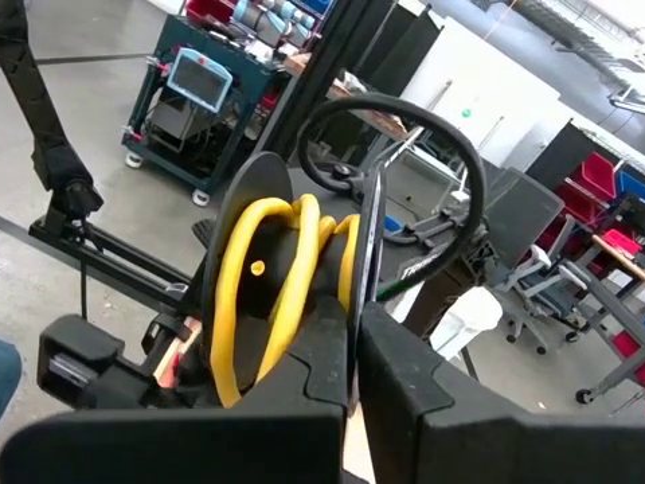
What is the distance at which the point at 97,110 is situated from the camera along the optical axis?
9.476 ft

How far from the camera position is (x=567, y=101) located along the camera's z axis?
510.9 cm

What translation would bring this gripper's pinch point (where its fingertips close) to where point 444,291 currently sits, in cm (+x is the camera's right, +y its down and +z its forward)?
(14.9, 4.4, 45.6)

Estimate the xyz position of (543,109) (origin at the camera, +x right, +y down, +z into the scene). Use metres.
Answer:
(2.368, -1.419, 4.716)

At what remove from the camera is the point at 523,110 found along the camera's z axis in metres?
4.728

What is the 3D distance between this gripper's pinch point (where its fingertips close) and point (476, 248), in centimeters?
41.6

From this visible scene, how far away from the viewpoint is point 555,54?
194.01 inches

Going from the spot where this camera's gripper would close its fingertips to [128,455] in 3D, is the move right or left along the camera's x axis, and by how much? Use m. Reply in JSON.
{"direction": "left", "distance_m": 0.023}

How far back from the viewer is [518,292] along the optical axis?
3645mm

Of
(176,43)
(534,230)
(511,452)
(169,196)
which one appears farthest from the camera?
(534,230)

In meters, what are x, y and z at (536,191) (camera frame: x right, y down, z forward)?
(1.434, -0.337, 2.946)

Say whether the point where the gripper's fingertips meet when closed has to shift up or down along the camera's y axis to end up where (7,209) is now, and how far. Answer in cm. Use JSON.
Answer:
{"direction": "up", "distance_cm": 15.6}

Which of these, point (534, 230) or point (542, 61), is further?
point (542, 61)

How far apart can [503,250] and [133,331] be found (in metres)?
2.430

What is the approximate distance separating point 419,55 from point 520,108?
1330mm

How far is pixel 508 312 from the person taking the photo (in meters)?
3.812

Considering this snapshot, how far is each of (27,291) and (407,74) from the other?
3.910 meters

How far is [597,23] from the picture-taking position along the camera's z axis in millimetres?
4709

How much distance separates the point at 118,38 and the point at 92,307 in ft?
12.552

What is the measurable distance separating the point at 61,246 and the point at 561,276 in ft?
11.896

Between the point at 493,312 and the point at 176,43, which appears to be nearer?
the point at 493,312

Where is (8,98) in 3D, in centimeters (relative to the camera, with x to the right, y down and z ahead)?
(-180.6, -82.4, 243.2)

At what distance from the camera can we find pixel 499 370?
119.20 inches

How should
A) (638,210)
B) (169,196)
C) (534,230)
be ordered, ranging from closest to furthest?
(169,196)
(534,230)
(638,210)

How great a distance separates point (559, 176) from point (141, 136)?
399.3 centimetres

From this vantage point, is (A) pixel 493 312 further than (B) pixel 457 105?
No

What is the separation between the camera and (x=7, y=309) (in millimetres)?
1394
